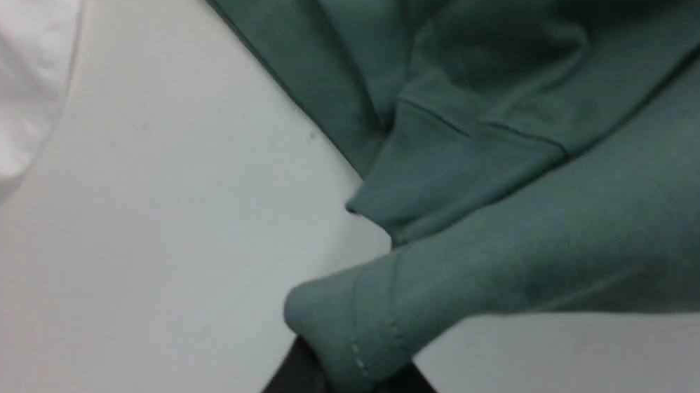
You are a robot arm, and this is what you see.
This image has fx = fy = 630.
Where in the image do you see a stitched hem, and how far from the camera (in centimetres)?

x=364, y=343, 10.1 cm

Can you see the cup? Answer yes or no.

no

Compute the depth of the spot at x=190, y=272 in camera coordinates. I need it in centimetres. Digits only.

35.0

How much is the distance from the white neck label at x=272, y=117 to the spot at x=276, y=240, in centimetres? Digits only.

not in view

